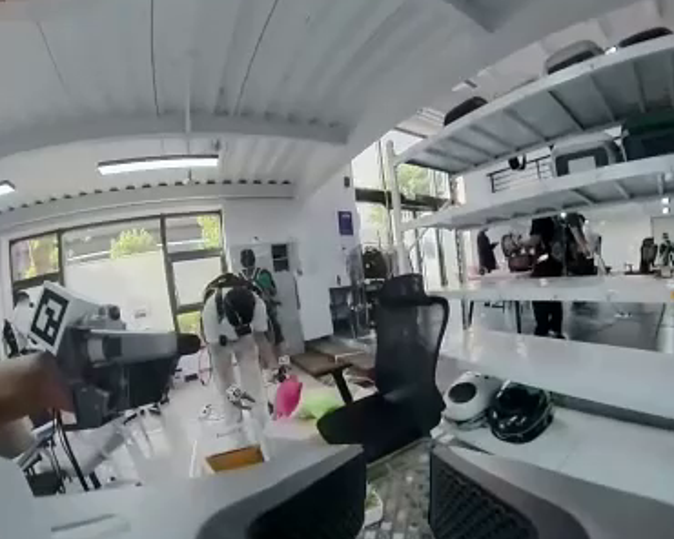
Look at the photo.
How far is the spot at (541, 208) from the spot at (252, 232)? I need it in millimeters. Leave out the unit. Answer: 4014
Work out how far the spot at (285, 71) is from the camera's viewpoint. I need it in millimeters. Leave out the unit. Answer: 2100
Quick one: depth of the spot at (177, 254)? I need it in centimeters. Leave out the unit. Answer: 434.7
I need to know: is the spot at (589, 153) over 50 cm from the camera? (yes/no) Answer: yes
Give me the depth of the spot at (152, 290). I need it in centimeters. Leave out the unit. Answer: 412.5
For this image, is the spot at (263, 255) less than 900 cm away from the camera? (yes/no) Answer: yes
